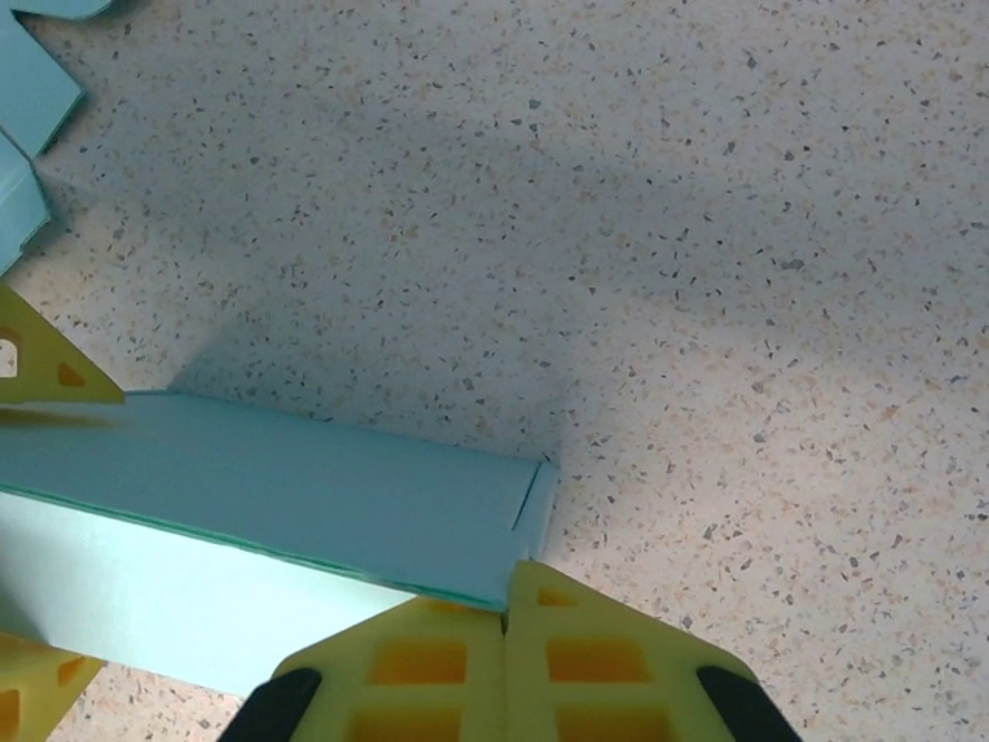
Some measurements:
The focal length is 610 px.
Taken left-right from the claw, the box at <294, 487> is located 1.6 inches left.
Counting only the direction the gripper points, the box at <294, 487> is ahead of the jaw tips by 1.2 inches.
